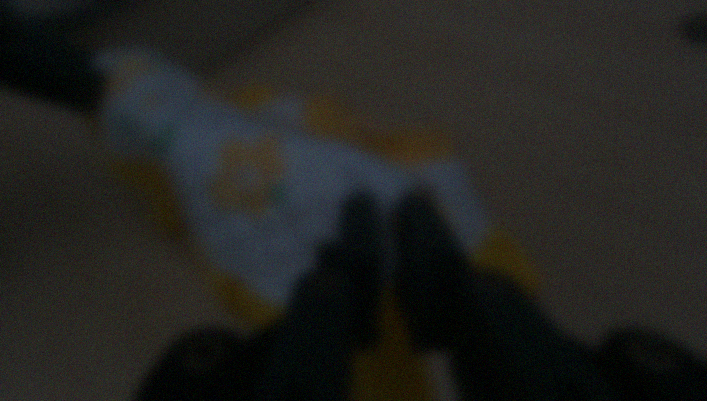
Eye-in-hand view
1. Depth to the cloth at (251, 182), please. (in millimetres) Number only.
136
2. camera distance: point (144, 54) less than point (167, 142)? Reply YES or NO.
NO
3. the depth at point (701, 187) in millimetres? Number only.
188
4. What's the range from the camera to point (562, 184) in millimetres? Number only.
203
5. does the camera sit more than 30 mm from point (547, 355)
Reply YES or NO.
YES
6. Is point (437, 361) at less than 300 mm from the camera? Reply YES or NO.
YES
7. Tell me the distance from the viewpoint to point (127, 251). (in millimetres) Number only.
224
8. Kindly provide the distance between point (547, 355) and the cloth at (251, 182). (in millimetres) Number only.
111
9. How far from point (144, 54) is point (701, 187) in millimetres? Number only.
306
